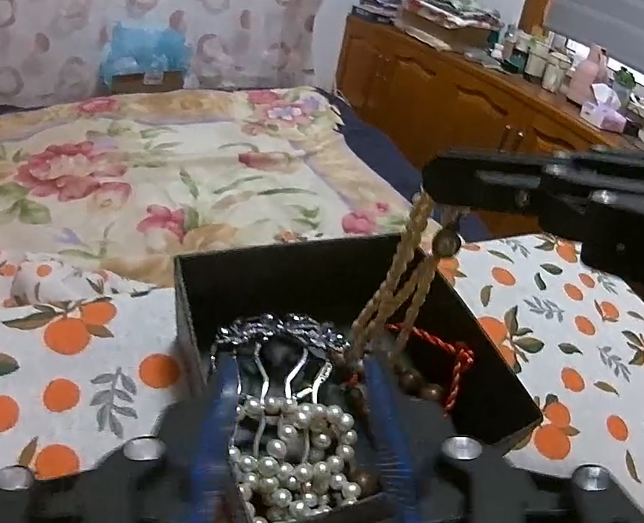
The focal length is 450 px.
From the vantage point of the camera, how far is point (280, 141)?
1145mm

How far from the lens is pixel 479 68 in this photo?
1456 mm

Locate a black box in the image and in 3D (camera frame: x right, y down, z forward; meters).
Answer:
(306,283), at (-0.008, 0.012, 0.234)

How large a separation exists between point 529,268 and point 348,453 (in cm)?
25.6

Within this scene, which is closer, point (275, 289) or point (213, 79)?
point (275, 289)

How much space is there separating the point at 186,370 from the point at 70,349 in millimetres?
65

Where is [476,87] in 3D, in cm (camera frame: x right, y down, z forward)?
(56.9, -62.9, 146.6)

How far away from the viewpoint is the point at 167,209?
0.793 meters

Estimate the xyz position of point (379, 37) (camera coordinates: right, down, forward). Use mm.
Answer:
(273, -1037, 1866)

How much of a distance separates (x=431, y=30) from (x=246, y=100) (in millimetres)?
874

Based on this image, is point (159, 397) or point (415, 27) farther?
point (415, 27)

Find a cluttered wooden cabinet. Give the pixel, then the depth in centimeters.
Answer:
(450,87), 156.4 centimeters

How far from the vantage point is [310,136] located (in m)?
1.207

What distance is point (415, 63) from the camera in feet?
5.611

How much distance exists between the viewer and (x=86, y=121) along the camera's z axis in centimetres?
102.2

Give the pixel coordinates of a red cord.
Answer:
[463,355]

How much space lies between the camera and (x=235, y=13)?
1.749 metres

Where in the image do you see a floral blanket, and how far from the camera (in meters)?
[105, 174], 0.858 meters

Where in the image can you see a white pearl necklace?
(298, 448)

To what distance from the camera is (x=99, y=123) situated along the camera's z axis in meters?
1.030

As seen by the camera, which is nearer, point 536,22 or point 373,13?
point 536,22

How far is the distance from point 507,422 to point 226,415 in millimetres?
141

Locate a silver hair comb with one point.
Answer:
(284, 340)
